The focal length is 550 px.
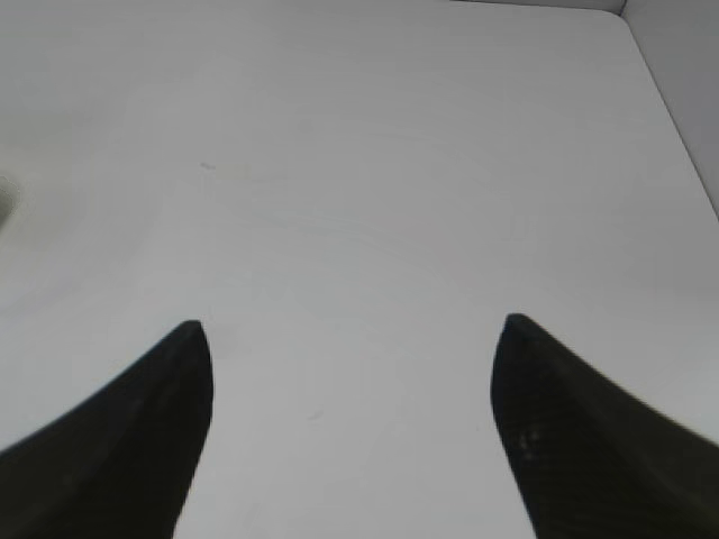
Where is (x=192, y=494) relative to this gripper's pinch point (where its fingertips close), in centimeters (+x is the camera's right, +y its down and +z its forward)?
(-8.9, 10.5, 17.5)

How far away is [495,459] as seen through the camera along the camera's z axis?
312mm

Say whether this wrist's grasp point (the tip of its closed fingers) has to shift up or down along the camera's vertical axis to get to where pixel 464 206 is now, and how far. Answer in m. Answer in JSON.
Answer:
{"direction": "up", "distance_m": 0.059}

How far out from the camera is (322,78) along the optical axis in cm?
52.0

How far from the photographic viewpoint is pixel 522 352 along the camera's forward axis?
0.105 meters

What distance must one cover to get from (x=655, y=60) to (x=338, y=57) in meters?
0.310

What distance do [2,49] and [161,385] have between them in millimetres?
576

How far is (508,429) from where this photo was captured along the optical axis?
11.4 centimetres

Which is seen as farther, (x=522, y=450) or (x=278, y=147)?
(x=278, y=147)

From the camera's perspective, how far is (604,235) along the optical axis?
1.360 ft

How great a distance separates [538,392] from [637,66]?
0.551m

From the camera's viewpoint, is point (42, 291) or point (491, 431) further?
point (42, 291)

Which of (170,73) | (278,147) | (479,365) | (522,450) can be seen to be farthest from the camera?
(170,73)

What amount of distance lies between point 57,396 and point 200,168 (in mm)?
197

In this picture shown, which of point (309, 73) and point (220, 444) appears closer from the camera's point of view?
point (220, 444)

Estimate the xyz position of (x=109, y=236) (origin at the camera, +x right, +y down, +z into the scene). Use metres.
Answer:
(-0.181, -0.009, 0.397)

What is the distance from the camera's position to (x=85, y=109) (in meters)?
0.480

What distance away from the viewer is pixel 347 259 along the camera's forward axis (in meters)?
0.393

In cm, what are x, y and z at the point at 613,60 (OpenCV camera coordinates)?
(25.2, -18.9, 55.6)

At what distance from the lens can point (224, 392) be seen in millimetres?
330

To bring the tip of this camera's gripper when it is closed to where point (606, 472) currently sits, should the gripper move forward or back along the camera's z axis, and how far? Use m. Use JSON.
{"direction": "back", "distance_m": 0.044}

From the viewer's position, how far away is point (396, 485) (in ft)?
0.991

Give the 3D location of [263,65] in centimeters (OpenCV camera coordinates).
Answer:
(-9.4, -17.5, 52.7)

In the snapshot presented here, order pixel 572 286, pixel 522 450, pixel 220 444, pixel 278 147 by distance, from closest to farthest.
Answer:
pixel 522 450, pixel 220 444, pixel 572 286, pixel 278 147

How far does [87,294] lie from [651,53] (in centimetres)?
55.4

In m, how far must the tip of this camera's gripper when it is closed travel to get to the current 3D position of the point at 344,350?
0.232

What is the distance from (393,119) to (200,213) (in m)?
0.188
